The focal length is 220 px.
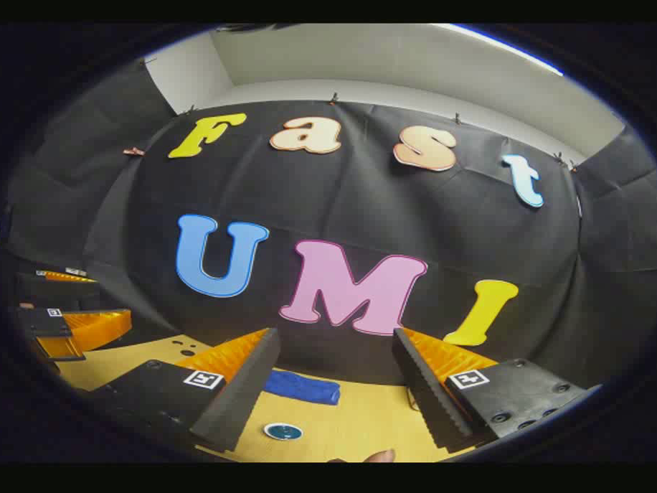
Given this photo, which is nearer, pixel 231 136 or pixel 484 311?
pixel 484 311

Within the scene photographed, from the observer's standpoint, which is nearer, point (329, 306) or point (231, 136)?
point (329, 306)

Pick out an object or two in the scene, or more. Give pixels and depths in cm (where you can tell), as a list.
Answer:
- table (364, 423)
- folded blue cloth (303, 387): 56.1 cm

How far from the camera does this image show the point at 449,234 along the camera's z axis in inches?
21.72

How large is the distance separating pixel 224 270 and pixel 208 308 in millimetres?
166

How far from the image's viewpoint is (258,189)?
607 mm

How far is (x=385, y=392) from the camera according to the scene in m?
0.571

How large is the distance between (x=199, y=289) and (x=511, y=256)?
1.041 meters

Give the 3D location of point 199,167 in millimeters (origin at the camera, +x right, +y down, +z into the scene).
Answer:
(-474, -339, 632)

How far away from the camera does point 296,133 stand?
63.3 cm

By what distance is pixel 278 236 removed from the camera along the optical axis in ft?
1.936

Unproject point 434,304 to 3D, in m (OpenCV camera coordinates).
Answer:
(0.301, 0.183, 0.543)

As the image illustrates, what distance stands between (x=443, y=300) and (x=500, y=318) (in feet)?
0.906

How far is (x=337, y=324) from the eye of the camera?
0.558m

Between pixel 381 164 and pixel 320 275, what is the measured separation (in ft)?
1.327

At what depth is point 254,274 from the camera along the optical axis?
1.909ft

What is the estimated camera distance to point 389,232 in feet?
1.871
